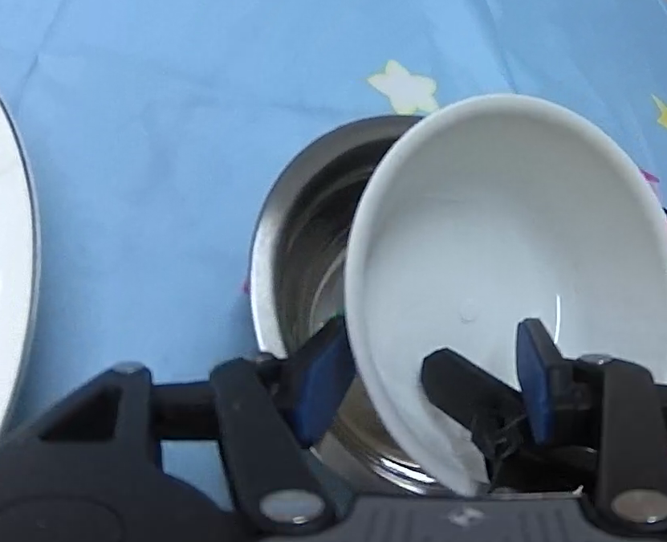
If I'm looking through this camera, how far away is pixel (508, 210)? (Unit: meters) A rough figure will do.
0.18
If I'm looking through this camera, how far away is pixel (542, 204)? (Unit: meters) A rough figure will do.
0.17
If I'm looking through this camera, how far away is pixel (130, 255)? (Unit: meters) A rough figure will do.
0.19
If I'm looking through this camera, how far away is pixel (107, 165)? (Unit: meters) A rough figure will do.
0.20
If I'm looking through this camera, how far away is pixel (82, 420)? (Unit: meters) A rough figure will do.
0.09
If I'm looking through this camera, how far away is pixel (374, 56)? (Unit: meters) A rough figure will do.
0.28
